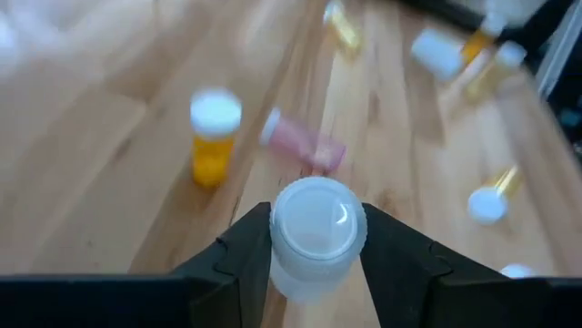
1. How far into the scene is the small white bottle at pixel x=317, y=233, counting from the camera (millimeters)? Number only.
88
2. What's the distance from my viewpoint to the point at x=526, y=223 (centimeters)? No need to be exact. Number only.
26
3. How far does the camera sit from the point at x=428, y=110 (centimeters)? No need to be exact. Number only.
32
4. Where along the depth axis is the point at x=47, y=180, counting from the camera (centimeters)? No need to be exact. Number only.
17
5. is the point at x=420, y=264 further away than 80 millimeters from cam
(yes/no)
No.
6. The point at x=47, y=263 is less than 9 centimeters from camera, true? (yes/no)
No.
